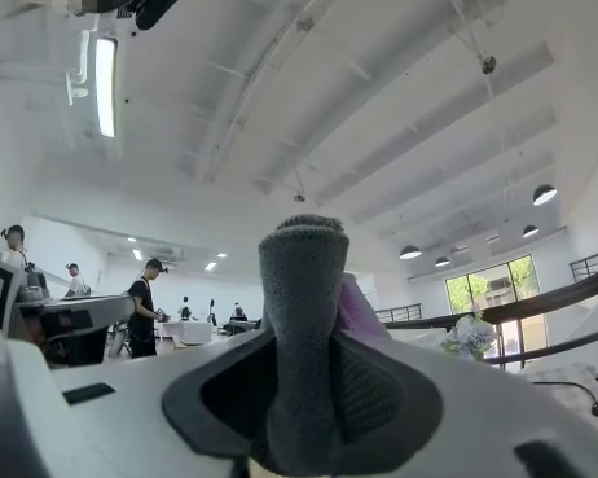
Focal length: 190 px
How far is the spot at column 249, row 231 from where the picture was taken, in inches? Seen from the camera, the spot at column 249, row 231 lies at a depth of 153.4 inches.
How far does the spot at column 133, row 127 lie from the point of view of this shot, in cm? The z-distance from the camera to the spot at column 133, row 127 is 214.1 centimetres.
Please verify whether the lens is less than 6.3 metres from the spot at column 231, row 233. Yes
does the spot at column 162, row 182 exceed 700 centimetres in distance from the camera No
